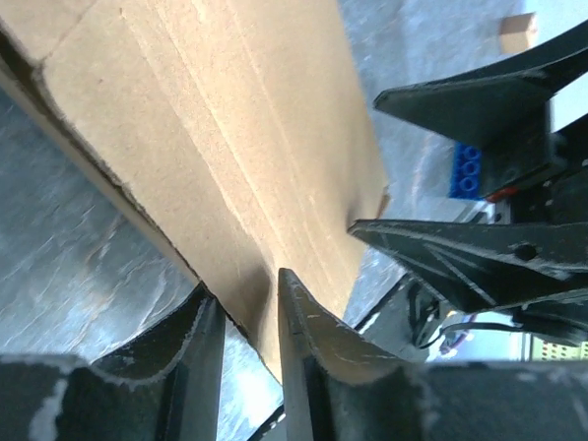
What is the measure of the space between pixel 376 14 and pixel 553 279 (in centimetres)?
20.9

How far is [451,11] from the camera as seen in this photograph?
400 mm

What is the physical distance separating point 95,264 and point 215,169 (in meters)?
0.07

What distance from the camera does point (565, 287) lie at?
19.0cm

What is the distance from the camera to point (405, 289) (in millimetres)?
402

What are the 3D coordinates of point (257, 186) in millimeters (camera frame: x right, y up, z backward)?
(-14, 12, -156)

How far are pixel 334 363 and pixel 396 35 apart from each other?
31.2 cm

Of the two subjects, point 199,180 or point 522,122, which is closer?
point 199,180

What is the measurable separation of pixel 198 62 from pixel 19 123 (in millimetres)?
68

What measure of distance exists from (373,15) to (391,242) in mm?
171

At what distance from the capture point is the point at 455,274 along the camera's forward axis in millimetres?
219

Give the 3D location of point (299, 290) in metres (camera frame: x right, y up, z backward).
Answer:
(0.001, -0.020, -0.120)

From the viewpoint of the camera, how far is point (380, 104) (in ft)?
0.88

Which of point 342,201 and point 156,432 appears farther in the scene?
point 342,201

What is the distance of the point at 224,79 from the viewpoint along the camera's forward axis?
0.455 feet

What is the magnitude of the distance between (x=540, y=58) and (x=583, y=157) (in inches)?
2.19

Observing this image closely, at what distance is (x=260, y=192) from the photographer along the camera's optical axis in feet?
0.52

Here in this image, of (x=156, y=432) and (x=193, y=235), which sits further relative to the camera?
(x=193, y=235)

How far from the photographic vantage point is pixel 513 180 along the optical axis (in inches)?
9.87

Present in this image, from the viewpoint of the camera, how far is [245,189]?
14.9cm

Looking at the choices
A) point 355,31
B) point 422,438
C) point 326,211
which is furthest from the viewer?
point 355,31

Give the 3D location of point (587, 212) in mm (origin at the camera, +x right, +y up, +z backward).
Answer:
(130, 4, -201)

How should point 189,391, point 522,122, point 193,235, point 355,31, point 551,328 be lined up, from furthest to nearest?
point 551,328
point 355,31
point 522,122
point 193,235
point 189,391
